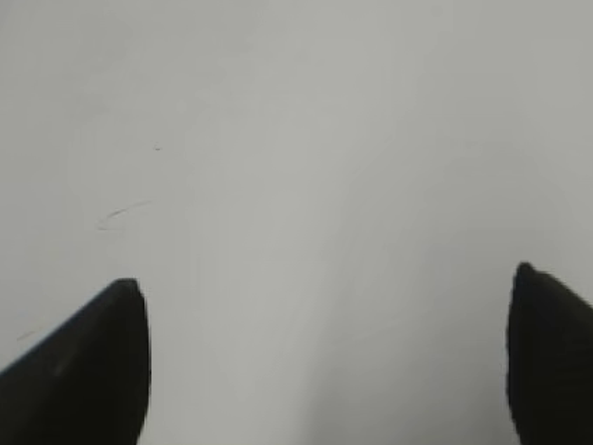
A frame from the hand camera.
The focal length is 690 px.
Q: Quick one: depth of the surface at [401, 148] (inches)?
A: That's 15.4 in.
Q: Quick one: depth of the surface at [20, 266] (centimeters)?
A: Depth: 37.4 cm.
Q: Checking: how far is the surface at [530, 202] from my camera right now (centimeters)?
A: The camera is 36.9 cm from the surface at [530, 202].
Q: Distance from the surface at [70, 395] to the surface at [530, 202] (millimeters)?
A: Around 321 mm.
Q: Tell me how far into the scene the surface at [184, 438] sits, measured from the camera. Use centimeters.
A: Close to 32.4 cm.
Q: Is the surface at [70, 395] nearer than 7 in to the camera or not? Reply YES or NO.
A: YES
